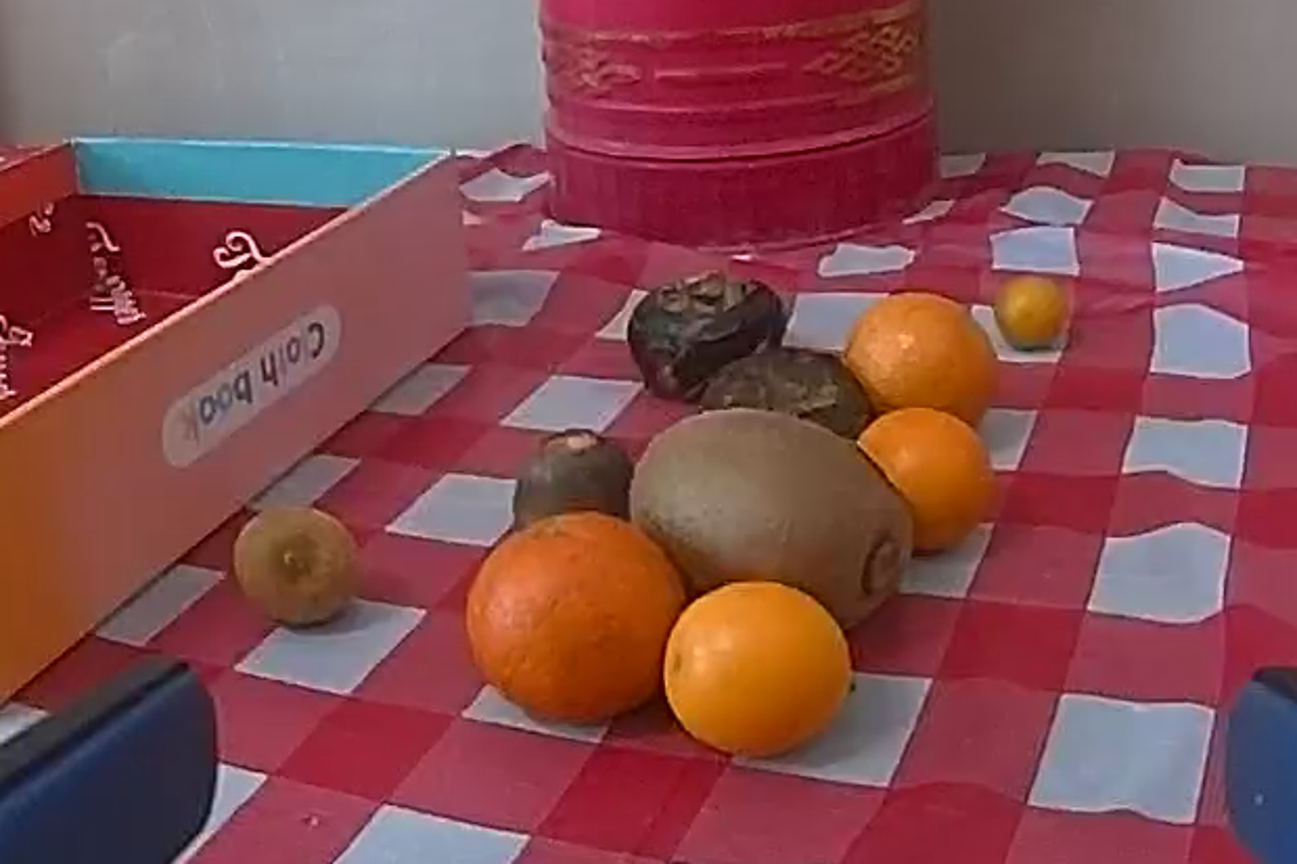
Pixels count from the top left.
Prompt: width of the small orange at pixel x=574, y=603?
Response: roughly 1.5 inches

